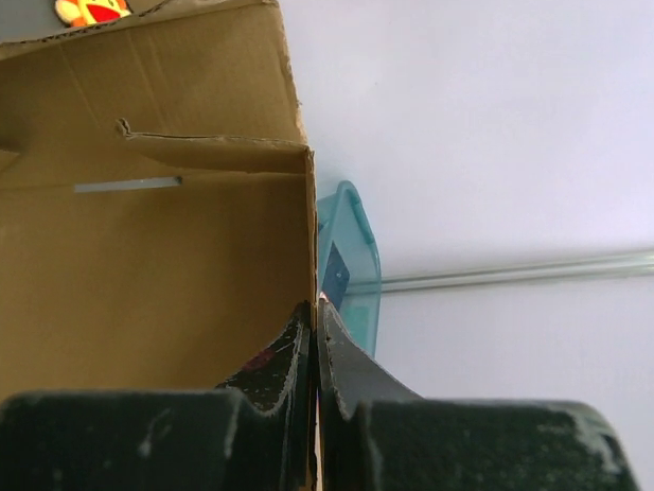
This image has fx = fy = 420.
How far does the spot at pixel (x=379, y=73) lie from the point of view of this shot in millimetres? Tell me briefly.
Answer: 594 millimeters, roughly.
Range to the spot at pixel (x=246, y=336) in millimetres? Answer in a sentence.
Answer: I'd estimate 180 millimeters.
the spot at pixel (x=52, y=241) further than 300 millimeters from cam
(yes/no)
Answer: No.
How far is the spot at pixel (x=325, y=366) from where the picture was taken in millimetres? Tell me briefly.
Answer: Around 87 millimeters.
